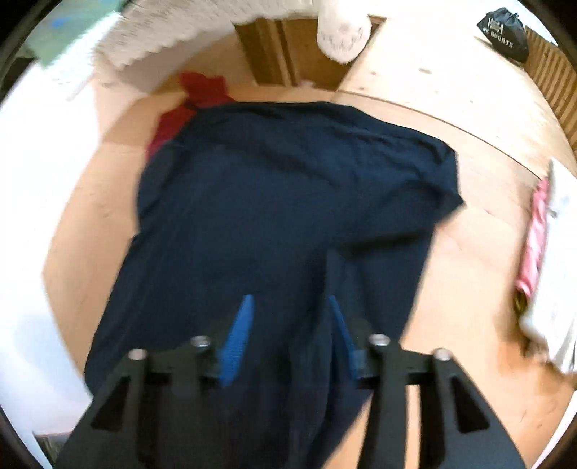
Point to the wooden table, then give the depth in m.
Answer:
(450, 108), 0.279 m

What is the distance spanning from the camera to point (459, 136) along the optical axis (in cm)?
26.0

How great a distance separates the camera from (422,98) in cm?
30.4

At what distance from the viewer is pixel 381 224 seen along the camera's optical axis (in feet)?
0.741

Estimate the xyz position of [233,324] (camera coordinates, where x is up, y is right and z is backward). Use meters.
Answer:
(-0.037, -0.024, -0.090)

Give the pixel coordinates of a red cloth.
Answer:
(194, 101)

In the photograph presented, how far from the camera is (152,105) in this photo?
45.7 centimetres

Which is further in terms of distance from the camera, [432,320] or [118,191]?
[118,191]

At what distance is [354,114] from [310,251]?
210 millimetres

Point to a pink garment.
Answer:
(533,252)

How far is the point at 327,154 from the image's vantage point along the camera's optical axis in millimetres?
263

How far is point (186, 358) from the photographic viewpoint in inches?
2.52

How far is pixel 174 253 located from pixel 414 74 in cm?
58.0

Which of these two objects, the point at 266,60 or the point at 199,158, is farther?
the point at 266,60

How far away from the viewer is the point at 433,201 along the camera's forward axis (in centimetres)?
22.0

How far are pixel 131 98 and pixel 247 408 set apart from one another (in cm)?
89.1

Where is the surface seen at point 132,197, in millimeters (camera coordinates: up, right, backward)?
(80, -297, -339)

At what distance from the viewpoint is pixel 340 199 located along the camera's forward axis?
24.3 centimetres

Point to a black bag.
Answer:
[505, 25]

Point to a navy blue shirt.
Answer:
(281, 216)

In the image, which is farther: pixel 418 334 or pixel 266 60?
pixel 266 60
